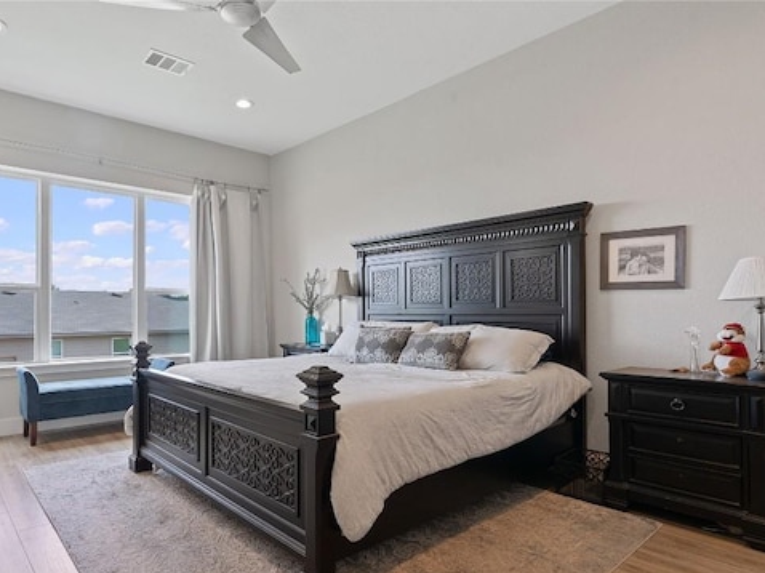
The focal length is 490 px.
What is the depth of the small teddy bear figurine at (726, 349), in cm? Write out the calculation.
Edge pixels: (731, 322), (731, 377)
Real size ≈ 28.4 cm
Apparent size = 377 - 322 = 55 px
Distance from the camera = focal length × real size / apparent size = 490 × 28.4 / 55 = 253.0 cm
